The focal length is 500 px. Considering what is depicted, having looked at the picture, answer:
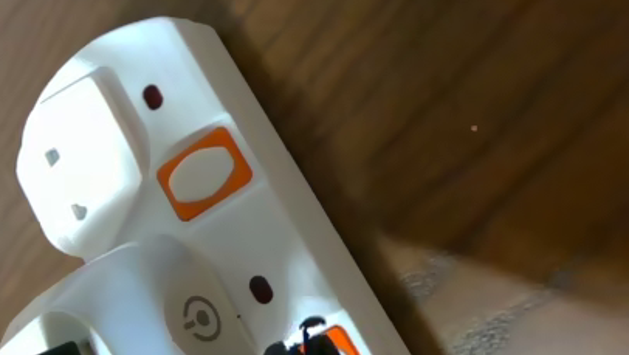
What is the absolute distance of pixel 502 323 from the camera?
0.12m

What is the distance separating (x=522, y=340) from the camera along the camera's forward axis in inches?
4.47

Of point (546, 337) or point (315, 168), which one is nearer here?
point (546, 337)

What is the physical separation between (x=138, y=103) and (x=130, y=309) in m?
0.06

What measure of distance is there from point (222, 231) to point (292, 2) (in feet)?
0.20

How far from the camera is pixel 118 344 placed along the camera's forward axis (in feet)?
0.30

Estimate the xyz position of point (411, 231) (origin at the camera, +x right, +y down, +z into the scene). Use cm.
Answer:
(2.3, 1.3, 12.3)

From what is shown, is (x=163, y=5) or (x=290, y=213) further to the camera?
(x=163, y=5)

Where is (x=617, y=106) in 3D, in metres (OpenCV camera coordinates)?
(0.058, -0.014, 0.101)

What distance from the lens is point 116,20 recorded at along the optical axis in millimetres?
161

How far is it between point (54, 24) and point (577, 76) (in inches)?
6.49

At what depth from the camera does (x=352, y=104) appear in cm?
12.6

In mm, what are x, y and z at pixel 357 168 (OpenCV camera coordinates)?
(10, -2, 128)

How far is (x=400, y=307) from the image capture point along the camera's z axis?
0.13m

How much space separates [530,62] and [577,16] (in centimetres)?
1.1

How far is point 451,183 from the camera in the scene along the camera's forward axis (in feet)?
0.39

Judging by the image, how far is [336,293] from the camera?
114 millimetres

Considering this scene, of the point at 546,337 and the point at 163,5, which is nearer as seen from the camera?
the point at 546,337

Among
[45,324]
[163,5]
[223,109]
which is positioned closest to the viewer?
[45,324]

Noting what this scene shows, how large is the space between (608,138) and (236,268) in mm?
83

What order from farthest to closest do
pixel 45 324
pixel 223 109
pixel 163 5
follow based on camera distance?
1. pixel 163 5
2. pixel 223 109
3. pixel 45 324

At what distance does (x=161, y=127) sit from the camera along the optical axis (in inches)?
4.87
